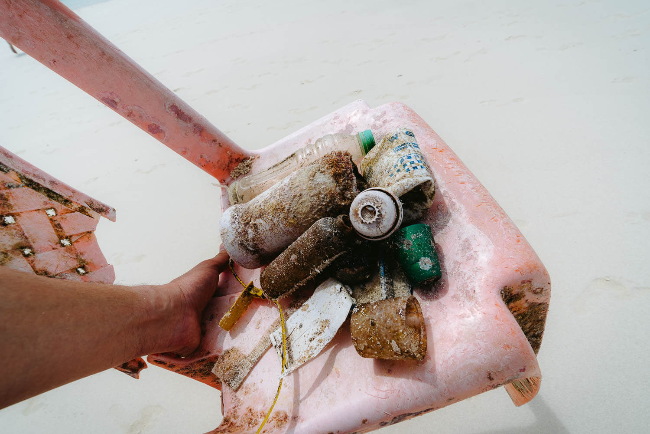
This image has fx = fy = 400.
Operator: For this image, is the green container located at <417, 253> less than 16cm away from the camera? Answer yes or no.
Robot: No
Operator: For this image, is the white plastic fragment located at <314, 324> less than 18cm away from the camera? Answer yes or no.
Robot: No
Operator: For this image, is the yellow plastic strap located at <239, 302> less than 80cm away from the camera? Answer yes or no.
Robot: Yes
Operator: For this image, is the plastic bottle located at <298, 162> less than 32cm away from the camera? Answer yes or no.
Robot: No
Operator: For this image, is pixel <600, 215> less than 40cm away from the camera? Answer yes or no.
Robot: No
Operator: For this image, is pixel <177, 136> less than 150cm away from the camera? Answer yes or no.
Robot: Yes
